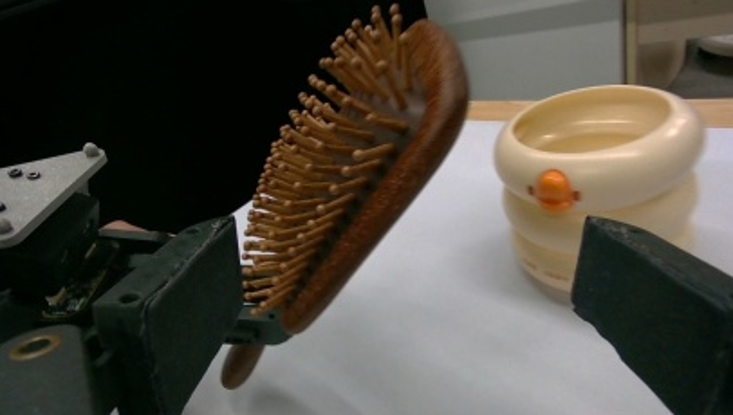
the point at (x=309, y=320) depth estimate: 147 millimeters
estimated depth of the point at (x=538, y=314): 240 millimeters
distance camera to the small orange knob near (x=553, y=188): 194 millimeters
